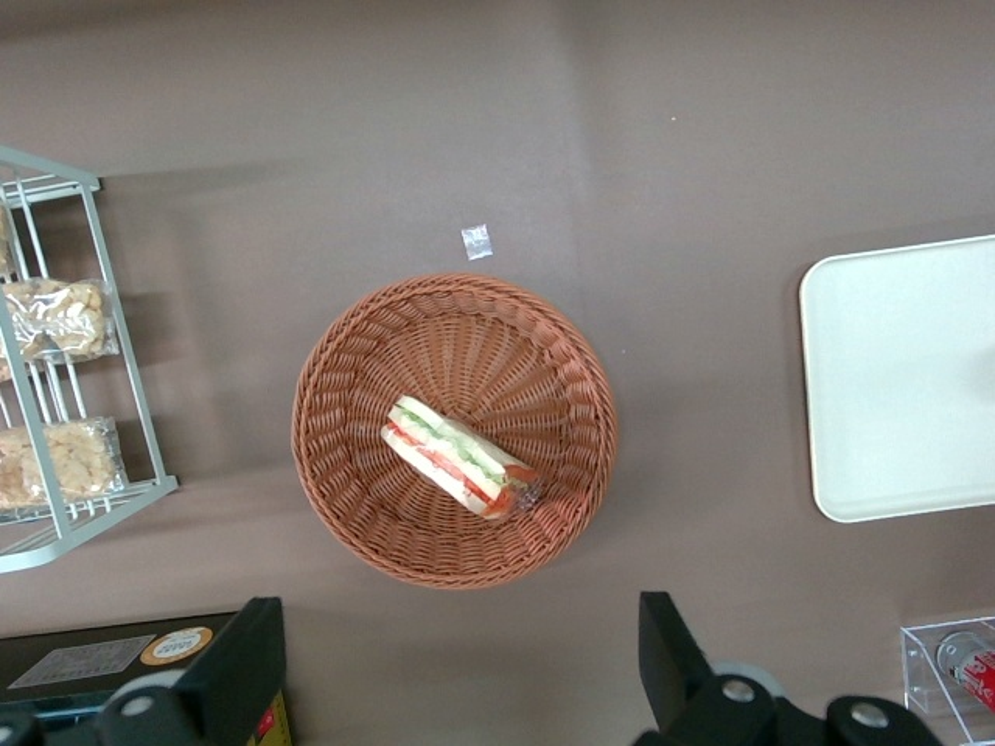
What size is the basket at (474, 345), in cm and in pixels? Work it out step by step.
Physical size: about 29.3 cm
Edge pixels: (293, 431), (616, 431)
Apparent size = 616 - 293 = 323 px
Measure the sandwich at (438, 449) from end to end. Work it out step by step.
Physical size: about 15.9 cm
Edge pixels: (389, 418), (528, 506)
Apparent size = sqrt((528 - 389)^2 + (506 - 418)^2) = 165 px
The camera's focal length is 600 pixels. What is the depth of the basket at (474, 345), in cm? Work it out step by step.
Distance = focal length * physical size / apparent size = 600 * 29.3 / 323 = 54.4 cm
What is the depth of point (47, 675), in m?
0.542
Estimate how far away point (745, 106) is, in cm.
55.9
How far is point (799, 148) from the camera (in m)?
0.562
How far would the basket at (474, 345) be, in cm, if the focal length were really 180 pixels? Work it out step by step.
Distance = focal length * physical size / apparent size = 180 * 29.3 / 323 = 16.3 cm
